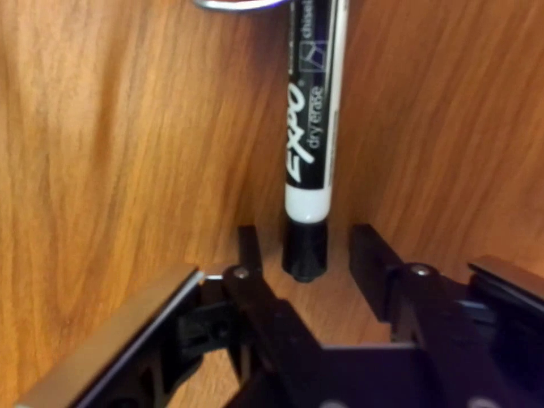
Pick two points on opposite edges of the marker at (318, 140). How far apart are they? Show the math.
Physical size ≈ 1.6 cm
Opposite edges: (286, 140), (336, 141)
Size in the image = sqrt((336 - 286)^2 + (141 - 140)^2) = 50 px
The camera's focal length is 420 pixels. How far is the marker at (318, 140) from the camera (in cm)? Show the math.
Distance = focal length * physical size / size in the image = 420 * 1.6 / 50 = 13.4 cm
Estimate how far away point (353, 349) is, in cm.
8.9
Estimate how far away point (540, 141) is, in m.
0.148
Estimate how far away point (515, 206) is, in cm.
15.8
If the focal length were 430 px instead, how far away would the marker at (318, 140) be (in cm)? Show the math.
Distance = focal length * physical size / size in the image = 430 * 1.6 / 50 = 13.8 cm
